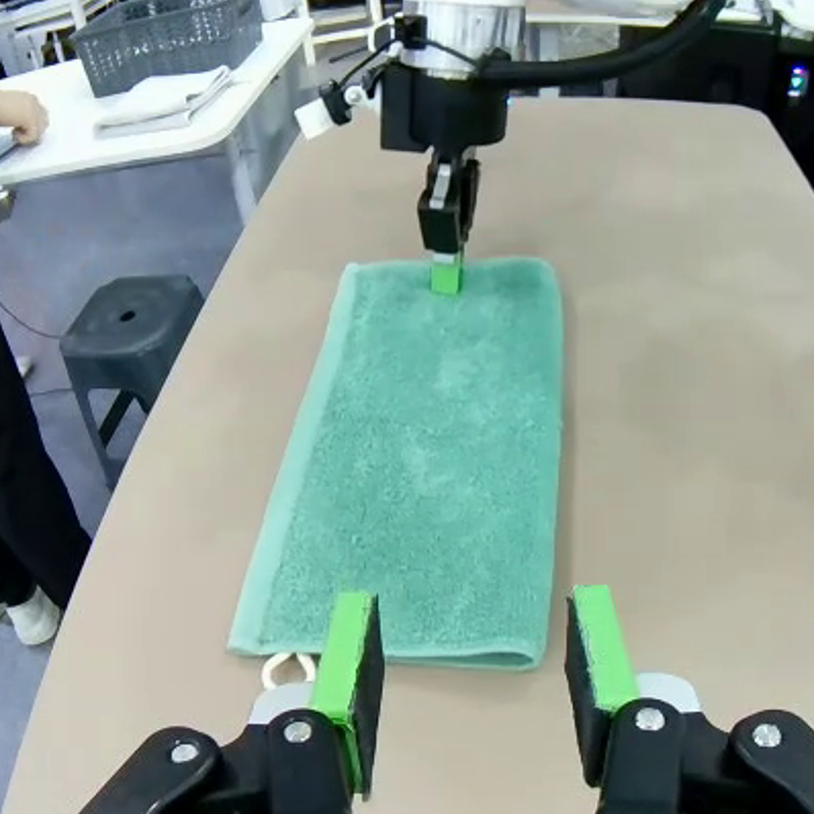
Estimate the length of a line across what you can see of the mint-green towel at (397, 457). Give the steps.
True size ~ 18.5 cm
Opposite edges: (286, 450), (557, 467)
Size in the image = sqrt((557 - 286)**2 + (467 - 450)**2) = 272 px
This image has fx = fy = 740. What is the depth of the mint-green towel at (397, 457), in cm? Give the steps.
Depth = focal length * true size / size in the image = 740 * 18.5 / 272 = 50.3 cm
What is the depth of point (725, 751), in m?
0.097
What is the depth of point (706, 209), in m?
0.698
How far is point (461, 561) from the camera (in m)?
0.436
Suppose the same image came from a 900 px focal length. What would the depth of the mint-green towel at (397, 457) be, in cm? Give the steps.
Depth = focal length * true size / size in the image = 900 * 18.5 / 272 = 61.2 cm
